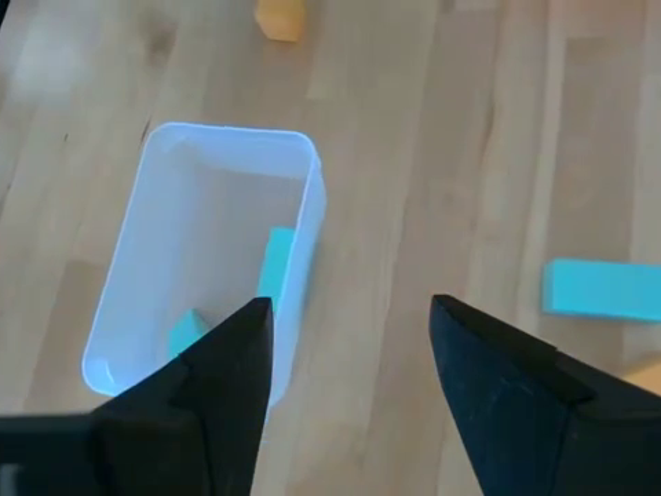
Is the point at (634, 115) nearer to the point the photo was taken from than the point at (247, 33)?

Yep

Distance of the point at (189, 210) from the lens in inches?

14.3 in, roughly.

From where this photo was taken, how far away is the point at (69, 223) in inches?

Looks like 15.6 in.

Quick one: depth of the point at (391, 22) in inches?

It's roughly 14.5 in from the lens.

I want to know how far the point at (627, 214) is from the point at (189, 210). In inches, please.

Approximately 12.5 in.

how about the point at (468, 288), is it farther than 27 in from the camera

Nope

